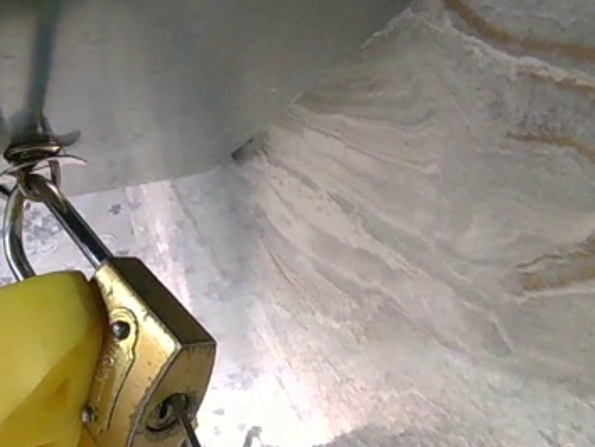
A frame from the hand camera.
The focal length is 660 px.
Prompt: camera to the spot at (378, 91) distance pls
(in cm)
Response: The spot at (378, 91) sits about 13.2 cm away.

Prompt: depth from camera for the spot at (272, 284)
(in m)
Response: 0.235 m from the camera.

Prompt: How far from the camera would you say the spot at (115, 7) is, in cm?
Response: Somewhere near 7.9 cm.

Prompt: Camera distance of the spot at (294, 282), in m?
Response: I'd estimate 0.209 m.

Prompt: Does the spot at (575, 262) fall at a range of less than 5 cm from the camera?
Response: no

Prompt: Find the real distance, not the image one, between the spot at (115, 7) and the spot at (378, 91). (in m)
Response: That's roughly 0.066 m.

